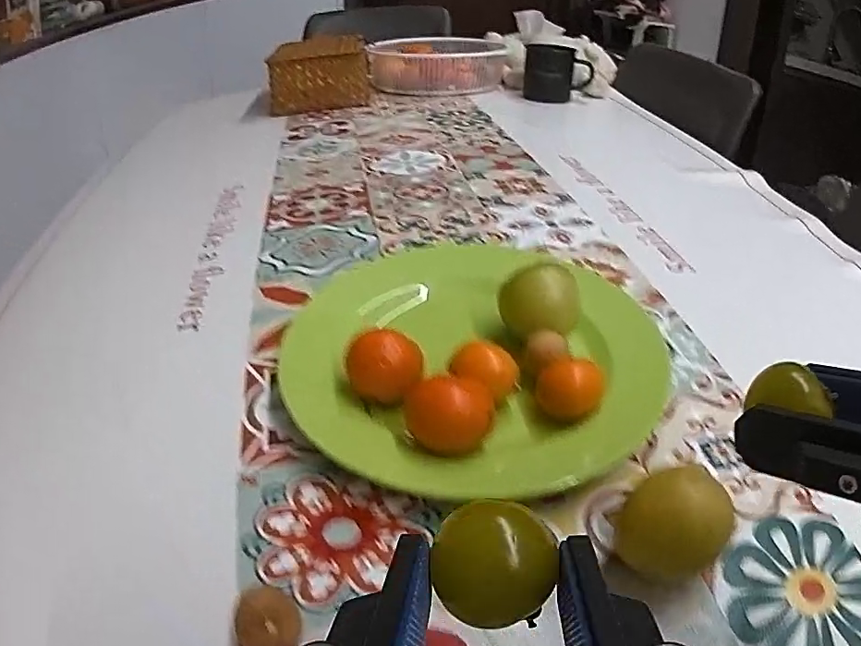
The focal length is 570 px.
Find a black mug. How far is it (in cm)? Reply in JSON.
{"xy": [548, 61], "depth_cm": 79.1}
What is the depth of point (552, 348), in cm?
29.8
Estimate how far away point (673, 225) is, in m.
0.501
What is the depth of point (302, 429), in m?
0.260
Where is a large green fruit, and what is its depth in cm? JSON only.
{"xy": [676, 520], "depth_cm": 20.8}
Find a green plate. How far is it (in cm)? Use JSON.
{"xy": [435, 295], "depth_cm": 37.0}
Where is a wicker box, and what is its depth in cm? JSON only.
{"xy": [317, 74], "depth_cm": 73.1}
